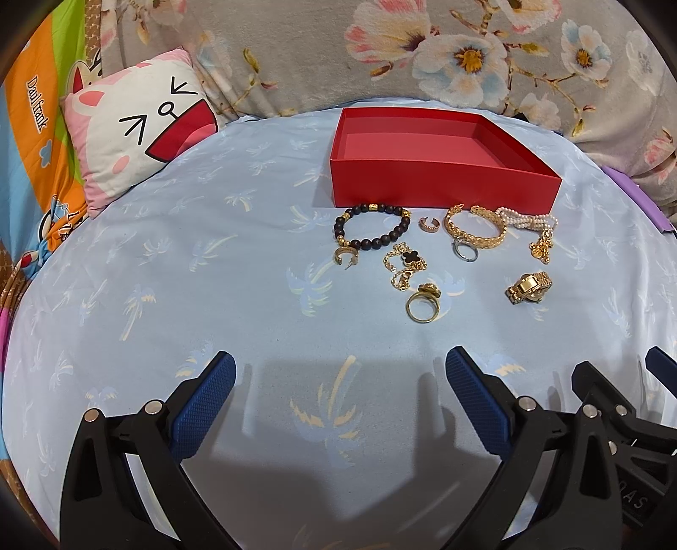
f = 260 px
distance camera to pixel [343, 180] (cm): 22
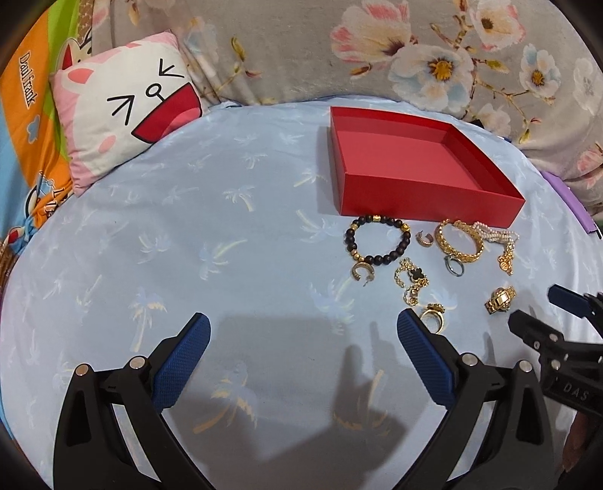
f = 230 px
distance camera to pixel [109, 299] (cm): 16
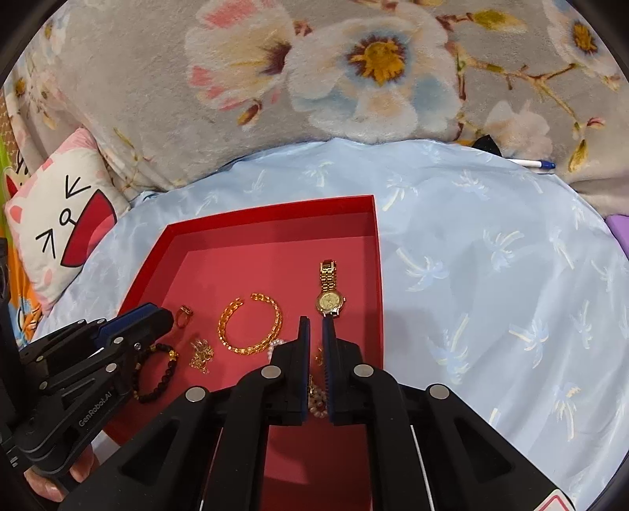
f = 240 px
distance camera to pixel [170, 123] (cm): 31
